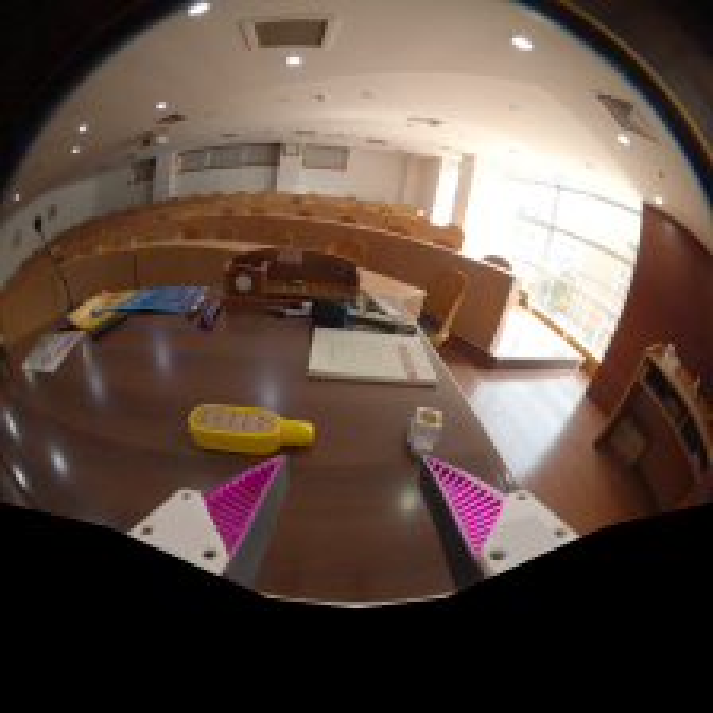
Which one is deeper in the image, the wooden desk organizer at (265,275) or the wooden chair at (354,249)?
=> The wooden chair.
